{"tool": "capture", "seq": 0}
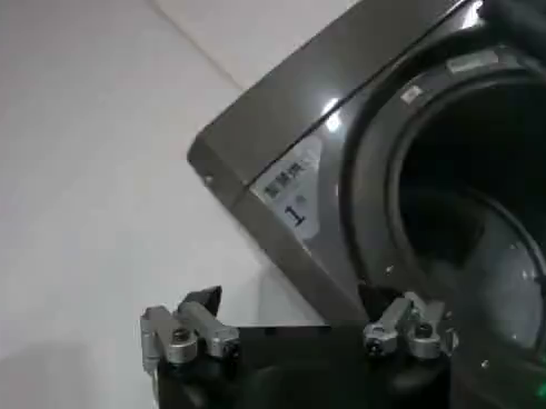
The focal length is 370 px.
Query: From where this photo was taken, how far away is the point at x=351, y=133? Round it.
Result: 22 inches
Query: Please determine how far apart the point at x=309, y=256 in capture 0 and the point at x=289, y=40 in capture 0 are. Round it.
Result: 57 inches
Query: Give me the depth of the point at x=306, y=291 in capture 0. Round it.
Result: 21 inches
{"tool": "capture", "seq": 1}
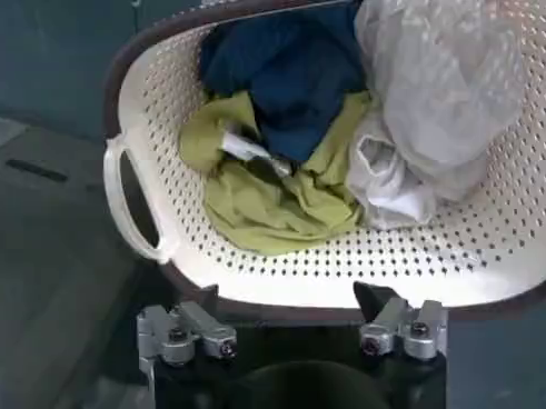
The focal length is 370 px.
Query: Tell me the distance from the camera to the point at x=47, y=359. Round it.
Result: 13 inches
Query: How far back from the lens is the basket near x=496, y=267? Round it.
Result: 15 inches
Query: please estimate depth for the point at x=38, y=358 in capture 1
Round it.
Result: 13 inches
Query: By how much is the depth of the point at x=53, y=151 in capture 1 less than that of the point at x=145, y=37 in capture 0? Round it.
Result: 54 inches
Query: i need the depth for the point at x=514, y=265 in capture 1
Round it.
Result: 14 inches
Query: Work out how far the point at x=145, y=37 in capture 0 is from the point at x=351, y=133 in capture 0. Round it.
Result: 65 inches
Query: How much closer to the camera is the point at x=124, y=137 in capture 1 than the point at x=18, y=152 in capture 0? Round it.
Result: 54 inches
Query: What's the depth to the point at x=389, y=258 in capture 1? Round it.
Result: 17 inches
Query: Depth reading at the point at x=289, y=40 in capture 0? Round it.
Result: 67 inches
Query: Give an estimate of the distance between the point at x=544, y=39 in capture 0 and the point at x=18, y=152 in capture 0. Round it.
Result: 75 inches
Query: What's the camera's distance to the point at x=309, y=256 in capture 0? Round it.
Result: 20 inches
